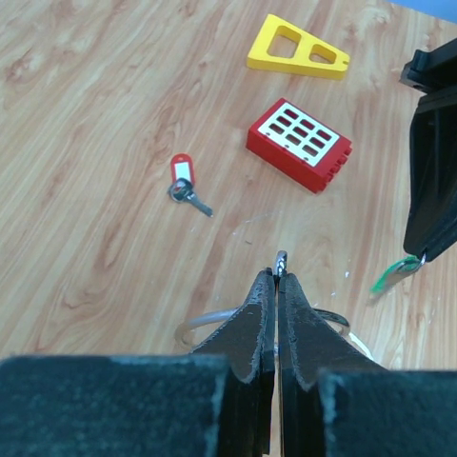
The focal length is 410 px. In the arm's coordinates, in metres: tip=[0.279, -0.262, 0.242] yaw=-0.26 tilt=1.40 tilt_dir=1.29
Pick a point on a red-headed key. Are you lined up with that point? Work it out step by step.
Red-headed key: pixel (185, 181)
Spot straight below the gripper: (245, 384)
Error right in the picture ≈ -0.071 m
Error up in the picture ≈ 0.194 m
Picture right, in the arm's axes = (cos(yaw), sin(yaw)) = (cos(-0.26), sin(-0.26)) = (0.966, -0.257)
Picture up, in the arm's axes = (-sin(yaw), cos(yaw)) = (0.257, 0.966)
Move = error right · picture right + error up · picture up = -0.071 · (0.966, -0.257) + 0.194 · (0.257, 0.966) = (-0.019, 0.206) m
Target = tip + move = (0.279, -0.262) + (-0.019, 0.206) = (0.260, -0.056) m
Length of the move = √((-0.019)² + 0.206²) = 0.207 m
Lined up (within 0.02 m)? 0.207 ≥ 0.02, so no
